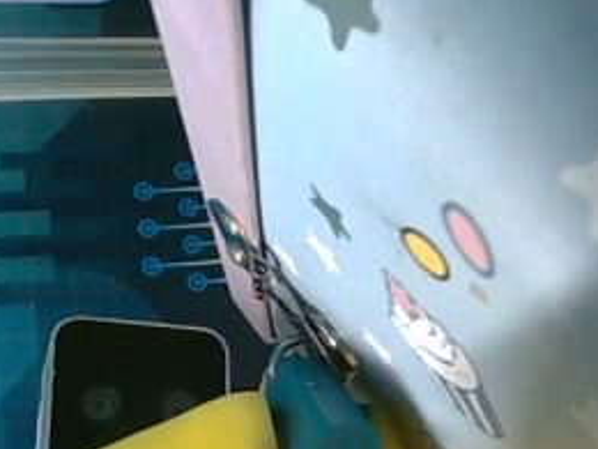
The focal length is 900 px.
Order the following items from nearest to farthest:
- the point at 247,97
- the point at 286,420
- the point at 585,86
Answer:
the point at 585,86 → the point at 247,97 → the point at 286,420

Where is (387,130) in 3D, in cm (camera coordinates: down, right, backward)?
(-0.7, 0.7, -6.8)

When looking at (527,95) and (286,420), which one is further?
(286,420)

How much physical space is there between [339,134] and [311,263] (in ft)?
0.112

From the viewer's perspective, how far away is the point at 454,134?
63 millimetres

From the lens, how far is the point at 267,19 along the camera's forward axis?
73mm

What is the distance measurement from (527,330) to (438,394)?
2.9 cm

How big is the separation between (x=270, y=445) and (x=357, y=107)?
6.0 cm

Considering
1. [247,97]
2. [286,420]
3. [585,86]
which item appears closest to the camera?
[585,86]

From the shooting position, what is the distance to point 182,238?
2.782 ft

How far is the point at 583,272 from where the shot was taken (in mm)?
59

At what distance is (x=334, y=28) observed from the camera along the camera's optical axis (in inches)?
2.63

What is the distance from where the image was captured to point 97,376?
0.209 meters

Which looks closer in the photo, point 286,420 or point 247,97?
point 247,97

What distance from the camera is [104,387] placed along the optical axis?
208 millimetres

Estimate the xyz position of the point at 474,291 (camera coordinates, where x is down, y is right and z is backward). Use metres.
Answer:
(0.005, 0.014, -0.072)

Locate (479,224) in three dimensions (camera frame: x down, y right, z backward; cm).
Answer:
(0.0, 1.3, -6.5)

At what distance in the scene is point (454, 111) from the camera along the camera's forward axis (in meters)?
0.062

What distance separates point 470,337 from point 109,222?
784 millimetres

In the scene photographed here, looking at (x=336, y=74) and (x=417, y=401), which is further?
(x=417, y=401)

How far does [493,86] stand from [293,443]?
0.220ft

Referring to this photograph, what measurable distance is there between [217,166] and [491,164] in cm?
6.0

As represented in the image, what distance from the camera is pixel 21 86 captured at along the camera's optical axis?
851 mm
